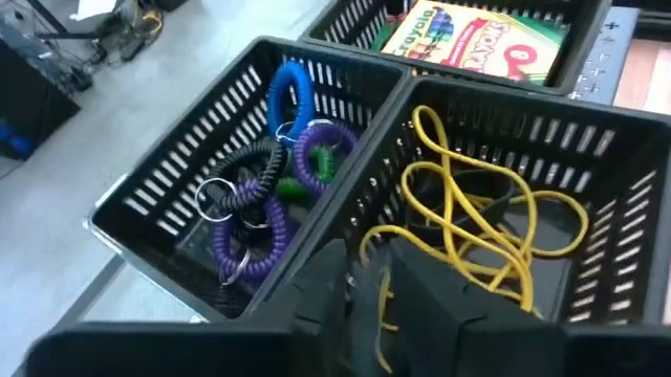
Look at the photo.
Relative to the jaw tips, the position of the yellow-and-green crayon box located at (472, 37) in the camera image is higher.
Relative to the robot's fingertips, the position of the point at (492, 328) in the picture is lower.
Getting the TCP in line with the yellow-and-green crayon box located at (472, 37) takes 7.2 centimeters to the right and 7.4 centimeters up.
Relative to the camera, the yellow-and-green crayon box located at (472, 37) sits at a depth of 20.9 centimeters.
